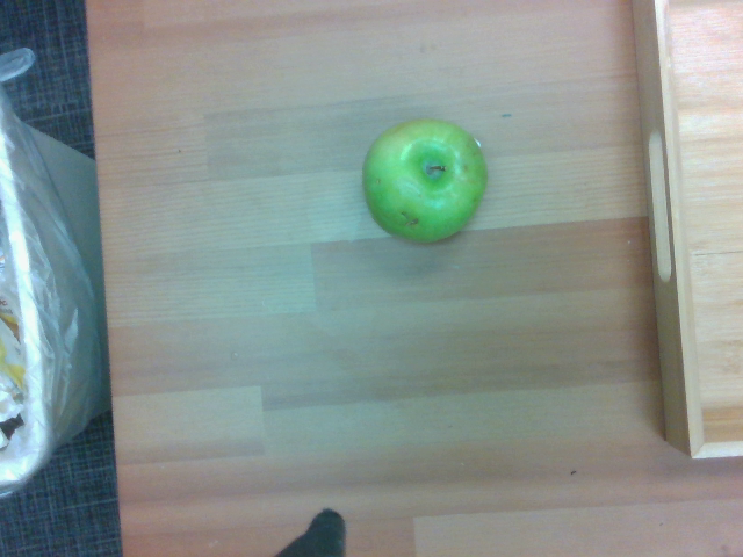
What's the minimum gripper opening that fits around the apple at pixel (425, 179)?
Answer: 6.8 cm
